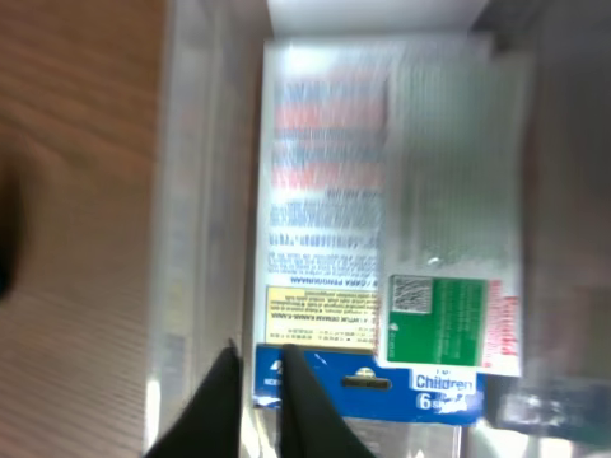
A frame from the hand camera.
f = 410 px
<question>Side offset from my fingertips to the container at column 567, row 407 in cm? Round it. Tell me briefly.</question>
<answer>Probably 15 cm right.</answer>
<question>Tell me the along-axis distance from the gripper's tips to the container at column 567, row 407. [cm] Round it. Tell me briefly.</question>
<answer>Roughly 7 cm.</answer>
